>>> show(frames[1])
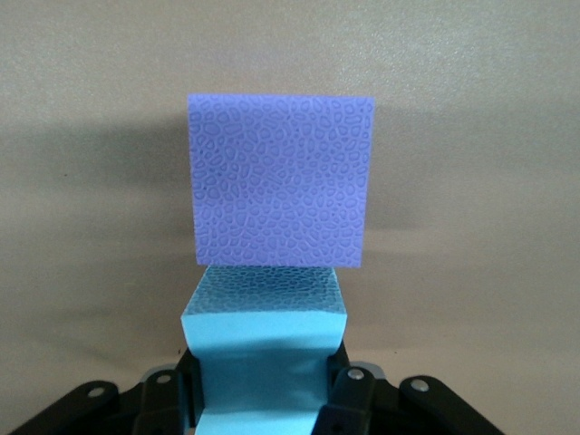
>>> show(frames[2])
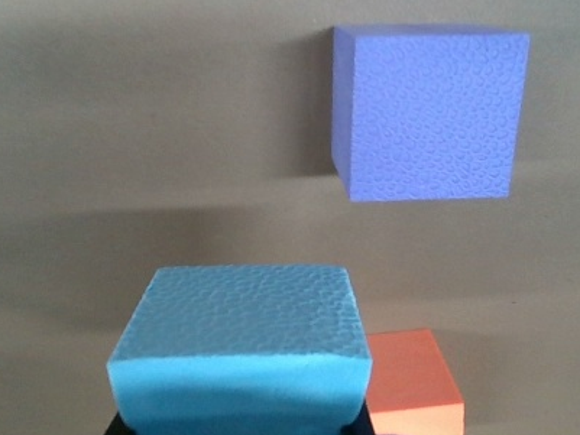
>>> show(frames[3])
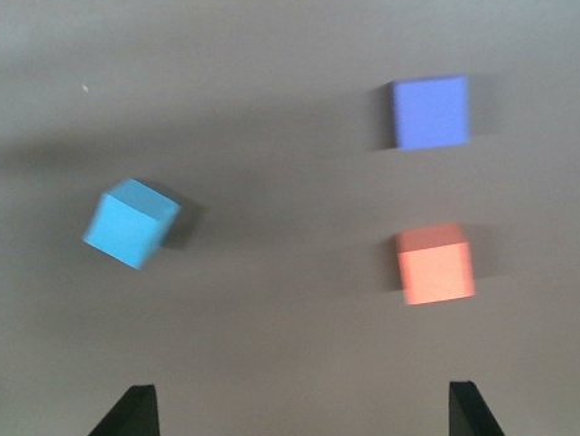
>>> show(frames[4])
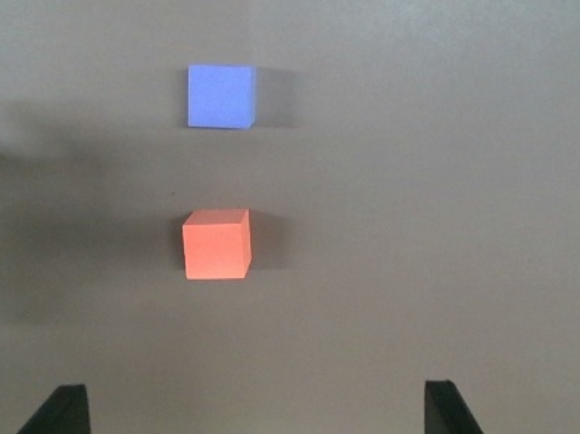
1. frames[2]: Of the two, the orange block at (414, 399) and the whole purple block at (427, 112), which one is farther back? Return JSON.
{"estimate": "orange block"}
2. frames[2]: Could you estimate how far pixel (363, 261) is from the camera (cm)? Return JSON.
{"estimate_cm": 28.9}
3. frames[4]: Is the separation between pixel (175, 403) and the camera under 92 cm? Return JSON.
{"estimate": true}
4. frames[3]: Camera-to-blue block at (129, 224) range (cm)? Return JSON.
{"estimate_cm": 51.2}
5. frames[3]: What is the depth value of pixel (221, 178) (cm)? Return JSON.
{"estimate_cm": 55.2}
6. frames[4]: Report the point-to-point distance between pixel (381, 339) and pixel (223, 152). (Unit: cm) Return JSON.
{"estimate_cm": 28.8}
